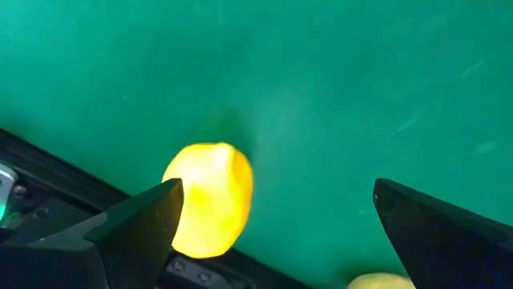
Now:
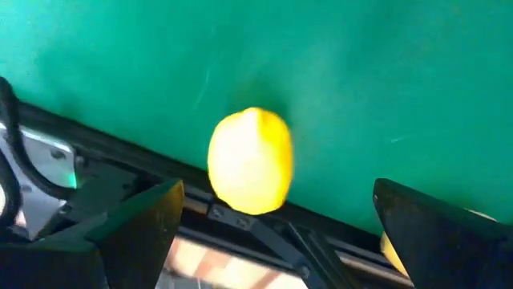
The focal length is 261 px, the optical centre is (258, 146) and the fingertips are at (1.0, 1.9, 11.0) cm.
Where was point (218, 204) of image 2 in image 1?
[180, 256]
